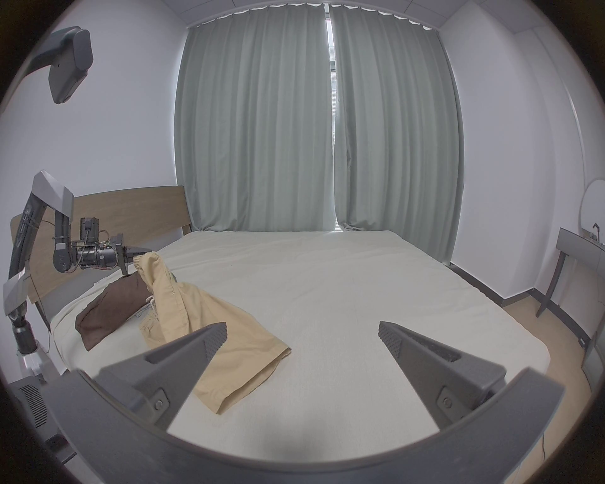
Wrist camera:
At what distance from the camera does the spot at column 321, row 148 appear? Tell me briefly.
The depth is 1.24 m.
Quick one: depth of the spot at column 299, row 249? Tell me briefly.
About 1.02 m.
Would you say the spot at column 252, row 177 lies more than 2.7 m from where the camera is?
no
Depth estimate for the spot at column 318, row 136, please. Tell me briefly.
I'd say 1.21 m.
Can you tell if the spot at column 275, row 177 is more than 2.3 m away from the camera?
no
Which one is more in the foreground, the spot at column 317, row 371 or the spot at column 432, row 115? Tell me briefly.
The spot at column 317, row 371, by the look of it.
